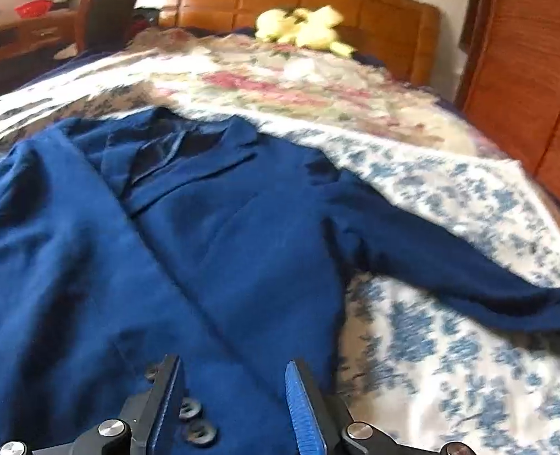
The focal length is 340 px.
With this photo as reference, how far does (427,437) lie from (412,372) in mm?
53

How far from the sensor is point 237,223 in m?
0.306

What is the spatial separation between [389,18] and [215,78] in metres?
1.173

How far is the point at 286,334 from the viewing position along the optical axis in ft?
0.668

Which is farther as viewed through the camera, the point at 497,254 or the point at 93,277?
the point at 497,254

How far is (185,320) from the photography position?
7.98 inches

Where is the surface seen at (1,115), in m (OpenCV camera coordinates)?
(-0.550, -0.261, 0.495)

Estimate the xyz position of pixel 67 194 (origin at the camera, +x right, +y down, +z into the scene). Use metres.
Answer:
(-0.206, -0.040, 0.285)

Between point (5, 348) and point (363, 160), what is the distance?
51.4 centimetres

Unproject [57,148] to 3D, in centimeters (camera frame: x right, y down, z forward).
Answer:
(-26.4, -10.8, 34.1)

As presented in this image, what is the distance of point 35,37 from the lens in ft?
3.746

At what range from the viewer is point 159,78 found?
825mm

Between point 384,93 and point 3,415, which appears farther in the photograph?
point 384,93

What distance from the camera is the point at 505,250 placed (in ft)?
1.241

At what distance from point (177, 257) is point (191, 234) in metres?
0.036

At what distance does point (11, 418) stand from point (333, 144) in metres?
0.550

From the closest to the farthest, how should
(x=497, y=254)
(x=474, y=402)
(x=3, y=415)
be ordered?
(x=3, y=415)
(x=474, y=402)
(x=497, y=254)

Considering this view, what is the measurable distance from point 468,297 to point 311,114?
53.8 centimetres

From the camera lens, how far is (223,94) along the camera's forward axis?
74.6 centimetres

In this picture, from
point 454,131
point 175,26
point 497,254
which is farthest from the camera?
point 175,26

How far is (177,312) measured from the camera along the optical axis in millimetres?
207

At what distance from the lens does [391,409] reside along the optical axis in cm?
18.9
